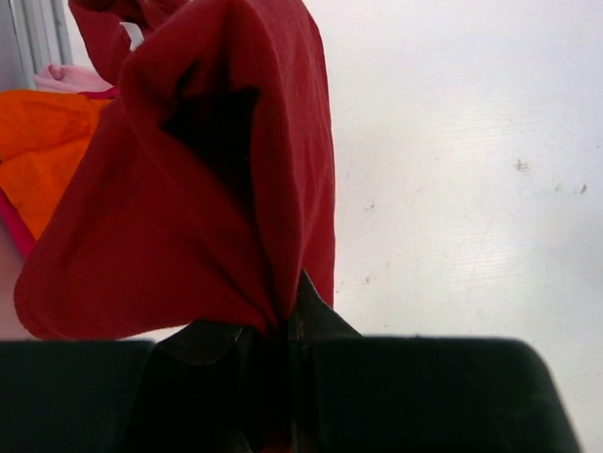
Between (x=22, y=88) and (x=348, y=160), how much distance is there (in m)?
0.336

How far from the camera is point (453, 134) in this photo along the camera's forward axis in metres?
0.440

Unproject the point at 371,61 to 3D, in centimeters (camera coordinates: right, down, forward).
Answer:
(7.5, -17.8, 41.1)

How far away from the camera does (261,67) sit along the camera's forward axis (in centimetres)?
10.1

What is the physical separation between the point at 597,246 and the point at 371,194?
319mm

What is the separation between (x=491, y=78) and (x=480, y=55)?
1.15 inches

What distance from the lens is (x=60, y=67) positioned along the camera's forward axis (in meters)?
0.357

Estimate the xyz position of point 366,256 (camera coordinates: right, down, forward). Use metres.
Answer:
(0.075, 0.034, 0.442)

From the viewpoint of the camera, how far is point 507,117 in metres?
0.449

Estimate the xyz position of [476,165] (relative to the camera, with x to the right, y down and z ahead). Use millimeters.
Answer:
(206, -72, 451)

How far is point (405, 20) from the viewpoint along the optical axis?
1.351 feet

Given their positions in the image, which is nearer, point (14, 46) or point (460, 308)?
point (14, 46)

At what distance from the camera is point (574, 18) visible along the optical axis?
17.57 inches

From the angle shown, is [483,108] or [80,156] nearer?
[80,156]

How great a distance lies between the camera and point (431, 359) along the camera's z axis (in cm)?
3.4

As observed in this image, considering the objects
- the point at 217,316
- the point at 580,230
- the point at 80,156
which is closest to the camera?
the point at 217,316

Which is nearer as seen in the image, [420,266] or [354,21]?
[354,21]

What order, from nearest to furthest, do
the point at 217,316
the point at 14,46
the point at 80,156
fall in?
1. the point at 217,316
2. the point at 80,156
3. the point at 14,46

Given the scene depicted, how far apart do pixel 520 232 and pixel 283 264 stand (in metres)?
0.465

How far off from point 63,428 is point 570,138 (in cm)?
57.2

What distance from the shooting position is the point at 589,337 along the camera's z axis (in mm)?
514

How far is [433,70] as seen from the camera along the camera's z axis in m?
0.425

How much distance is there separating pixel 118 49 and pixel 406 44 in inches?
11.92
